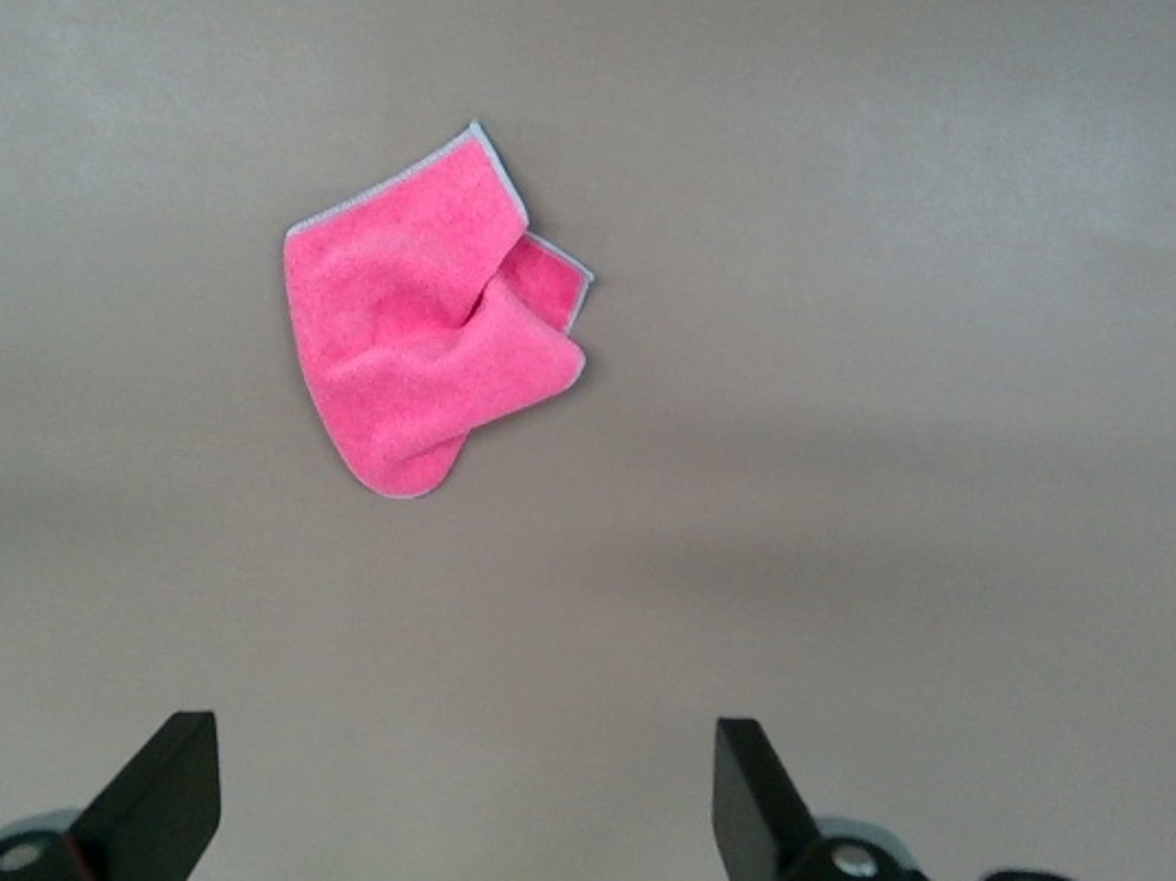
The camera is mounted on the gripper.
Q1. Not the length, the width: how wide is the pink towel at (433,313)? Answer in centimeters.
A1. 17.2 cm

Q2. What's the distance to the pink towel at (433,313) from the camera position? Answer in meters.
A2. 0.539 m

